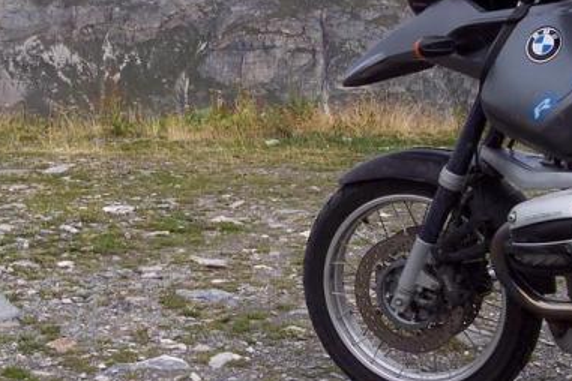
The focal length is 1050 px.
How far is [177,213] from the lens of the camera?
320 inches

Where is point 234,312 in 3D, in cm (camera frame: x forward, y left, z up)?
(567, 27, -65)

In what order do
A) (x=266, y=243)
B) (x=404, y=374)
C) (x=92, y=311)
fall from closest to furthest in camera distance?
(x=404, y=374) < (x=92, y=311) < (x=266, y=243)

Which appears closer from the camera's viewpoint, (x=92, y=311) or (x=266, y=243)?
(x=92, y=311)

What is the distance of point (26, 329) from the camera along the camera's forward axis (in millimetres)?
5169

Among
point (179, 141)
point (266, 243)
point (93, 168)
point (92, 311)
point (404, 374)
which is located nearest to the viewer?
point (404, 374)

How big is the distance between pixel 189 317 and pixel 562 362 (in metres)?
1.88

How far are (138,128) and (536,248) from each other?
31.1 ft

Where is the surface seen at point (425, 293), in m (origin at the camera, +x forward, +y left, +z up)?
(4.45, -0.58, -0.42)

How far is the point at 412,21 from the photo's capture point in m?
4.39

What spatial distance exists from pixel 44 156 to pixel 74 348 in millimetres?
6117

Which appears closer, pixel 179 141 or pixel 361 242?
pixel 361 242

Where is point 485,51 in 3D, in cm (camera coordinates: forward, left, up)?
(416, -79, 55)

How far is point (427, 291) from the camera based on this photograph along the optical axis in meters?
4.44

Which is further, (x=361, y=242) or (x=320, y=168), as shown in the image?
(x=320, y=168)

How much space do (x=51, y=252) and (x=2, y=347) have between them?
187 centimetres

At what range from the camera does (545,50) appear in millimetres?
3919

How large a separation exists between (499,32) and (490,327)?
4.24 feet

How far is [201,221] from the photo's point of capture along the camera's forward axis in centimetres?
789

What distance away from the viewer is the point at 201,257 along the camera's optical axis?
6799mm

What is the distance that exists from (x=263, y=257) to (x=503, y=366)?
111 inches

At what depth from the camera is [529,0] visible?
13.4 ft

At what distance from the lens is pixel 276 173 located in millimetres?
10184
